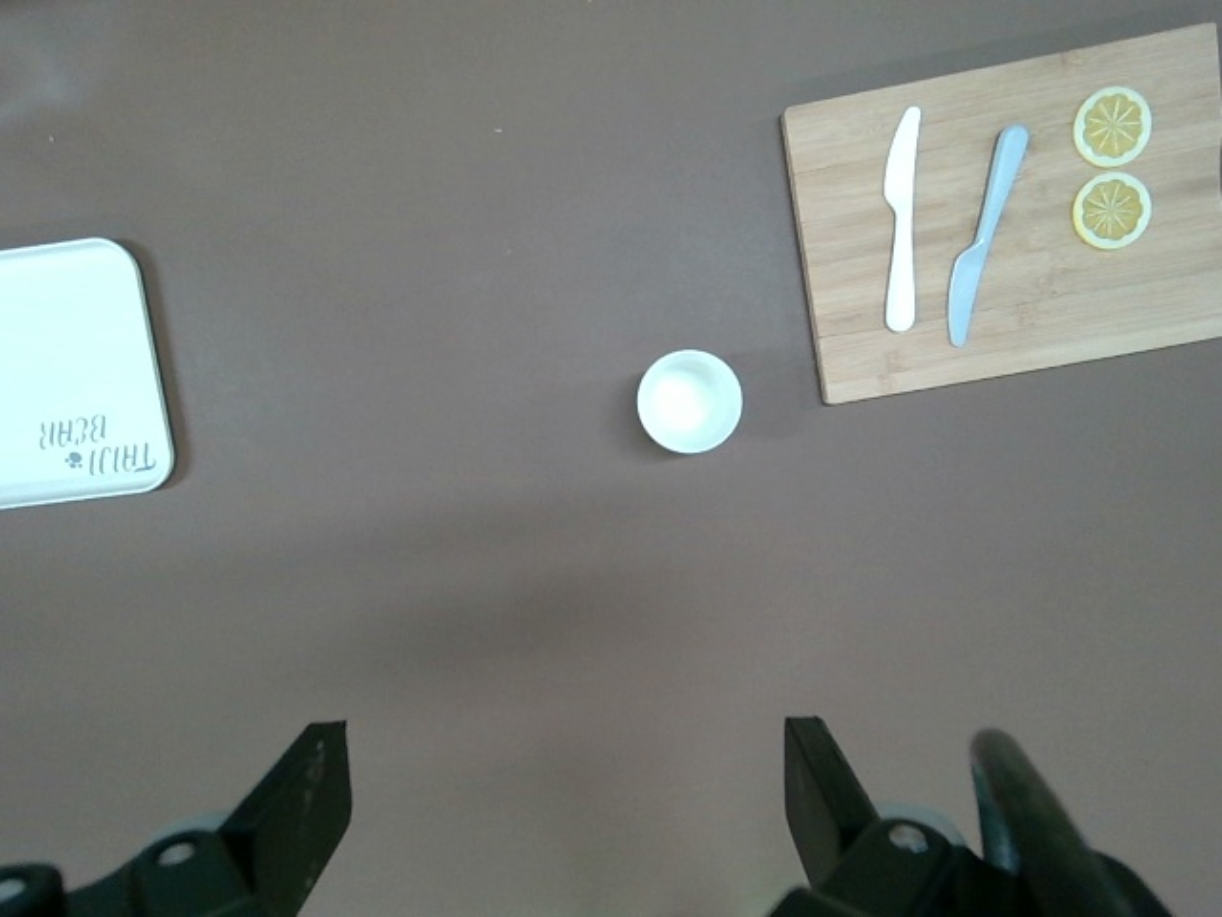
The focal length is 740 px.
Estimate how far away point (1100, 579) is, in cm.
62.5
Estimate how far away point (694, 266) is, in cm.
61.2
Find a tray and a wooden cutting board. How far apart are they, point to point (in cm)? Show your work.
Tray: pixel (77, 373), depth ≈ 64.0 cm
Wooden cutting board: pixel (1032, 316), depth ≈ 59.0 cm
Offset in the image plane ≈ 80.7 cm
Depth offset = 64.0 − 59.0 = 5.0 cm
Distance = √(offset in the image plane² + depth offset²) = √(80.7² + 5.0²) = 80.9 cm
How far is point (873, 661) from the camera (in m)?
0.64
